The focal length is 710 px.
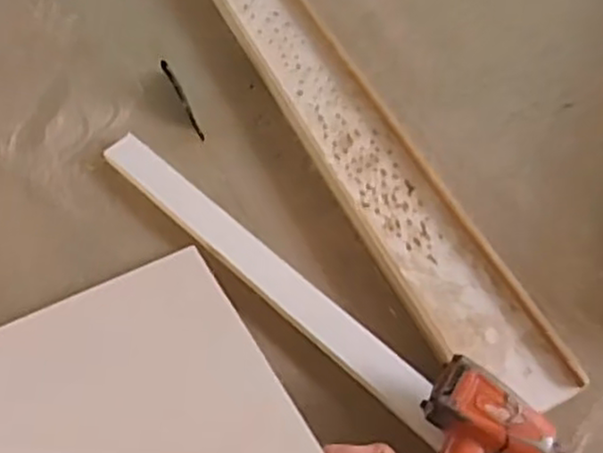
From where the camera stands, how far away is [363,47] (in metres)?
1.002

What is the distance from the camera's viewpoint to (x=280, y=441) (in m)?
0.556

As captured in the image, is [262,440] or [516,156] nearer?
[262,440]

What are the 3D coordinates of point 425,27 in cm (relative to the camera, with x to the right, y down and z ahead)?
(18.2, -29.2, 102.4)

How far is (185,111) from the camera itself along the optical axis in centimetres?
93.5

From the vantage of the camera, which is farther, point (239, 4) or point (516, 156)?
point (239, 4)

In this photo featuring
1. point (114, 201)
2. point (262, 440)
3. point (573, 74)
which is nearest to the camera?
point (262, 440)

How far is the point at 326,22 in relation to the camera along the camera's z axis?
1.021 metres

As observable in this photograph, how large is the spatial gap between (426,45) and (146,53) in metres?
0.396

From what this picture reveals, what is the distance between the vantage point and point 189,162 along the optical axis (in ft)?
2.908

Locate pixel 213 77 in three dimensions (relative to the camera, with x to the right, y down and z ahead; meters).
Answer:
(-0.119, -0.203, 0.964)

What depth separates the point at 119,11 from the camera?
104.9 cm

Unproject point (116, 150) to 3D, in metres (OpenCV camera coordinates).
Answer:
(-0.228, -0.095, 0.886)

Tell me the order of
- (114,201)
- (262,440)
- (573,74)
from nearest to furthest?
(262,440)
(114,201)
(573,74)

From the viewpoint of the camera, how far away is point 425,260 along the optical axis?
78.5cm

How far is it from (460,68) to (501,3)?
154 millimetres

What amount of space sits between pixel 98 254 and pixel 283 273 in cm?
21.9

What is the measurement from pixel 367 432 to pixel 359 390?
0.040 m

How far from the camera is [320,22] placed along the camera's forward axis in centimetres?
98.5

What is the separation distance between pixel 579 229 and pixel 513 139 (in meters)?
0.149

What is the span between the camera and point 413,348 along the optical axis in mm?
752

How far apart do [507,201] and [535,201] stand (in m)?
0.033

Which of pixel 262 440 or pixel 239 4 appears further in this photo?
pixel 239 4
